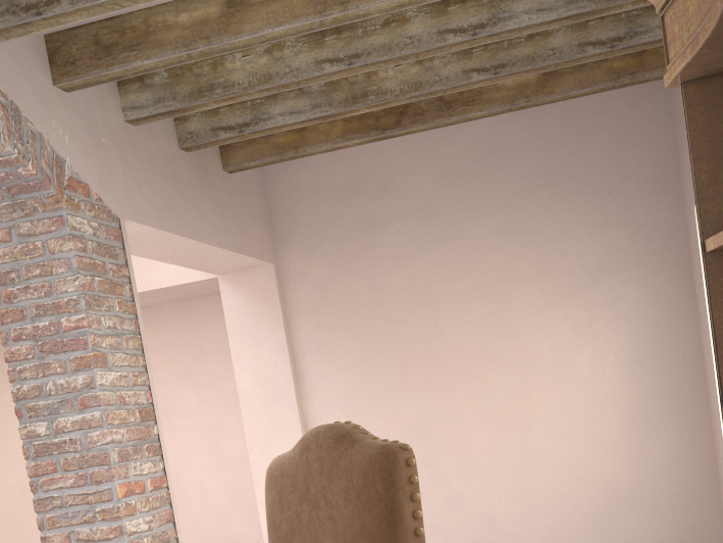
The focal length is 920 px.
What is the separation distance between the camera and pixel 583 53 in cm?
456

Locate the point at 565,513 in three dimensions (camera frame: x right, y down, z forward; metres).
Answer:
(1.25, 1.46, 5.48)

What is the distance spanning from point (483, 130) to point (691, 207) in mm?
1397

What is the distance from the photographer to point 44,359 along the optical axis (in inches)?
153

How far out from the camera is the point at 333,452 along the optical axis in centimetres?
180

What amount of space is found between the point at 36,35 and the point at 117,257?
88 centimetres

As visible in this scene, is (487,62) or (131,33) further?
(487,62)

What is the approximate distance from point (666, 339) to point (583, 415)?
662mm

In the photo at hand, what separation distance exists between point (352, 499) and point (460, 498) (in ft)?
13.5

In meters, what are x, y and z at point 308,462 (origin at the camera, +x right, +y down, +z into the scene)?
(-0.11, 0.38, 1.87)

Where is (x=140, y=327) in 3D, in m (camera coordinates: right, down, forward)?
(-0.98, 0.25, 4.24)

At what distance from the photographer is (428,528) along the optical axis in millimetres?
5701

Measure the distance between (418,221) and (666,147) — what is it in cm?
152

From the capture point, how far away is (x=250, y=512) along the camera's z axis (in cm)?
675

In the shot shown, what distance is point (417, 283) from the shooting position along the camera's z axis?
588cm

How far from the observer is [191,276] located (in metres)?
6.29

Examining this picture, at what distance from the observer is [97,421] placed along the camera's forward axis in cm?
379

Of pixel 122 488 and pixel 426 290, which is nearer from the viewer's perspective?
pixel 122 488

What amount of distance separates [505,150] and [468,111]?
66 centimetres

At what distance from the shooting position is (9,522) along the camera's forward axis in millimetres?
7290

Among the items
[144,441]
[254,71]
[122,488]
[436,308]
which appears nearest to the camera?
[122,488]

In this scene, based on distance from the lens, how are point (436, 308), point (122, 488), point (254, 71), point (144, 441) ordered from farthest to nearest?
point (436, 308) > point (254, 71) > point (144, 441) > point (122, 488)

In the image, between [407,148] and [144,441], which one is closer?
[144,441]
